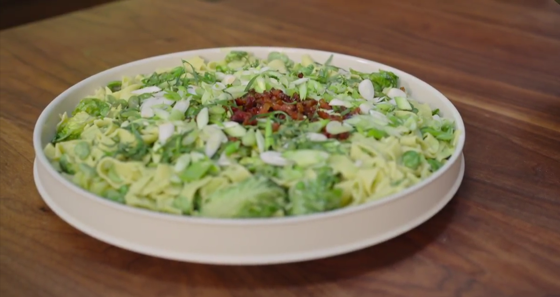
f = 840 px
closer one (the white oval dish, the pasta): The white oval dish
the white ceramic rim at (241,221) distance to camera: 55.7 centimetres
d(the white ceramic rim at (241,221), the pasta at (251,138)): 11.6 centimetres
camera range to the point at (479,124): 81.9 centimetres
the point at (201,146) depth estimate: 65.6 centimetres
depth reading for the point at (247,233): 56.2 centimetres
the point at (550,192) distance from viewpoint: 70.2 centimetres
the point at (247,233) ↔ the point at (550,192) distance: 28.6 centimetres
